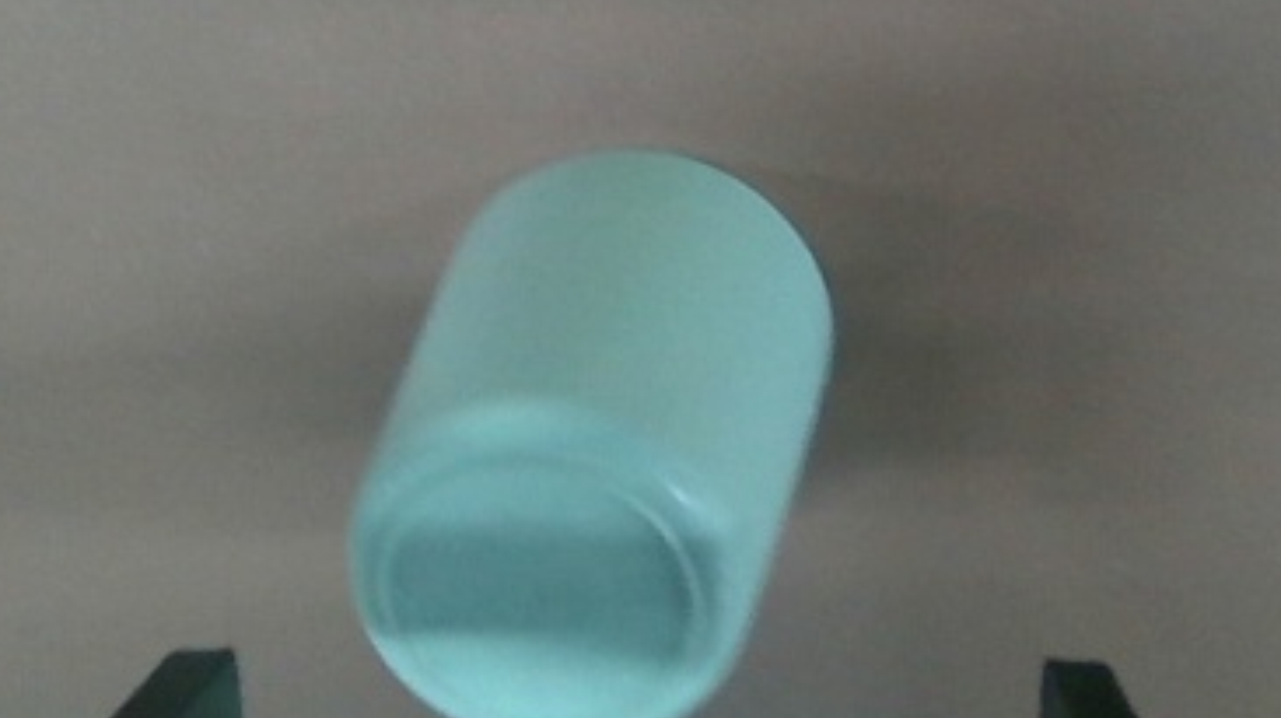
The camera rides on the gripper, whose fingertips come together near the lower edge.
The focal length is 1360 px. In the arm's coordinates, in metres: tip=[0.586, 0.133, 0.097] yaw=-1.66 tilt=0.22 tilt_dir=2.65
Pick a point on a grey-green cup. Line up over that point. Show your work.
Grey-green cup: pixel (589, 460)
Going straight down, the gripper lands at: (671, 611)
Offset right in the picture ~ -0.009 m
Offset up in the picture ~ 0.022 m
Picture right, in the arm's axes = (cos(yaw), sin(yaw)) = (cos(-1.66), sin(-1.66)) = (-0.089, -0.996)
Picture up, in the arm's axes = (-sin(yaw), cos(yaw)) = (0.996, -0.089)
Move = offset right * picture right + offset up * picture up = -0.009 * (-0.089, -0.996) + 0.022 * (0.996, -0.089) = (0.023, 0.007) m
Target = tip + move = (0.586, 0.133) + (0.023, 0.007) = (0.609, 0.140) m
Distance to move = sqrt(0.023**2 + 0.007**2) = 0.024 m
Lined up already (within 0.02 m)? 0.024 >= 0.02, so no
